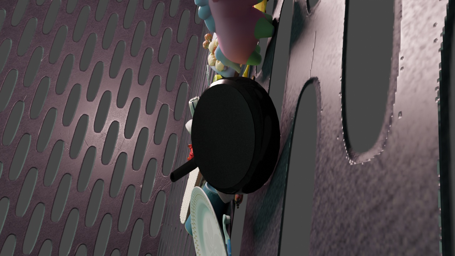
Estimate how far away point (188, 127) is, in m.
0.66
